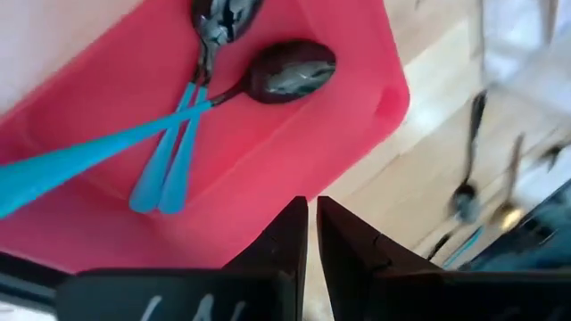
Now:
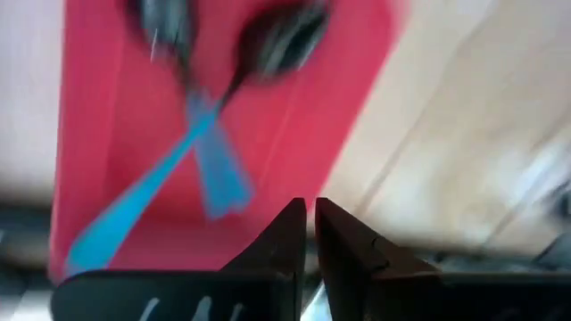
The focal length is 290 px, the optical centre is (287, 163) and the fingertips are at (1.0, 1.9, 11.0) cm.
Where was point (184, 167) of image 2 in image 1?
[142, 147]
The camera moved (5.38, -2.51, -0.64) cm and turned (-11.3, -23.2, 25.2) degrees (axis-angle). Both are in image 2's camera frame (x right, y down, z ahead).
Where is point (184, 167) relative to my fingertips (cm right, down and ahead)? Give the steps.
Same point in image 1: (142, 147)
Lens distortion: small
Corrected for the turn = (142, 147) rotated by (11.3, 23.2, -25.2) degrees = (260, 128)
Disparity in x = 260 - 184 = 76 px
Pixels from centre = 260 - 287 = -27 px
Depth = (focal length · move right - pixels from centre · move ahead) / disparity = (290 · 5.38 - (-27) · (-0.64)) / 76 = (1560.2 - 17.28) / 76 = 1542.92 / 76 = 20.3 cm
Right of the camera = (x - centre x) · depth / focal length = (184 - 287) · 20.3 / 290 = -7.2 cm
Down from the camera = (y - centre y) · depth / focal length = (167 - 163) · 20.3 / 290 = 0.3 cm
Offset = (right, down, depth) - fingertips = (-7.2, 0.3, 20.3) - (1.0, 1.9, 11.0) = (-8.2, -1.6, 9.3) cm
Is that point where the fingertips would close? no
